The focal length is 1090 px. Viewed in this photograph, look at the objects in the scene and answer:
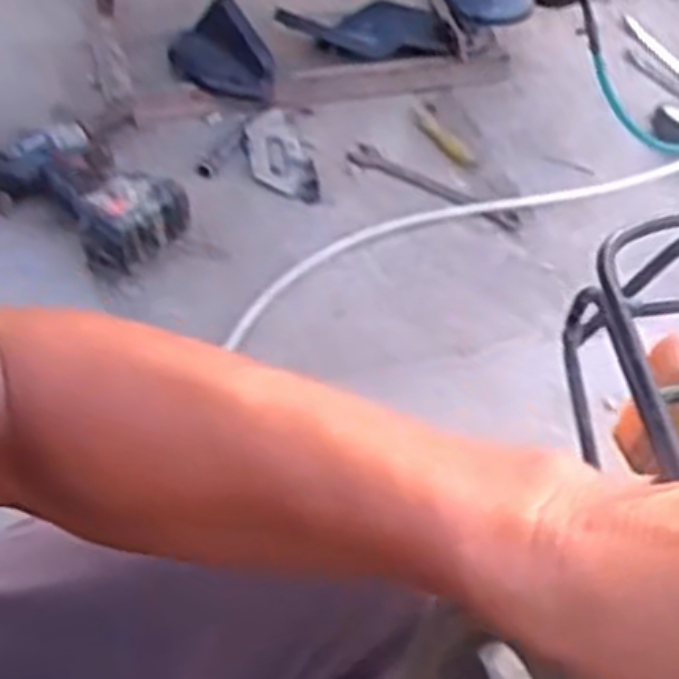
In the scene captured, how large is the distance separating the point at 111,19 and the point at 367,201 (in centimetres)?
48.3

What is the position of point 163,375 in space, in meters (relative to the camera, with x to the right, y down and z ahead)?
(-0.061, 0.013, 0.378)

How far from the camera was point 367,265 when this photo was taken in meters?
1.361

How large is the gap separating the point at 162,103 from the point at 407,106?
342 mm

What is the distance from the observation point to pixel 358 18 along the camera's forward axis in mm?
1651

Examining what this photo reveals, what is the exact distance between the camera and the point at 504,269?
139.4 cm

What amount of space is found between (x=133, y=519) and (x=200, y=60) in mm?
1215

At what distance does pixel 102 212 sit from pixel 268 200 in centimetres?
24.7

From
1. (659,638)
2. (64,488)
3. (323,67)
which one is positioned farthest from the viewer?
(323,67)

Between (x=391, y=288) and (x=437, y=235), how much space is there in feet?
0.333

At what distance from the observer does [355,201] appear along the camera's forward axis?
1.426 m

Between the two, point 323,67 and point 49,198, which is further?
point 323,67

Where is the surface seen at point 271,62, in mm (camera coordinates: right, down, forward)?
(-95, -388, 1525)

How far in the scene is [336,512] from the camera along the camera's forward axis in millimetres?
335

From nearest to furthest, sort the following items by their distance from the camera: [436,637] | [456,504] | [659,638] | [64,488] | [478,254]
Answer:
[659,638], [456,504], [64,488], [436,637], [478,254]

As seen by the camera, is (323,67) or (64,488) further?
(323,67)

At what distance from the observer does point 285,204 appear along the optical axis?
1.403m

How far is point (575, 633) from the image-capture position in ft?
0.957

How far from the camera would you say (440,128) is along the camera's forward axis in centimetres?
148.5

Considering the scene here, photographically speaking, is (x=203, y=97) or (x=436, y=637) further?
(x=203, y=97)

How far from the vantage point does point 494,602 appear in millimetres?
302

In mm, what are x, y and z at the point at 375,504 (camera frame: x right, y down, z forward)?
(11, 49, 325)

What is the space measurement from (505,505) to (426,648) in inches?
19.94
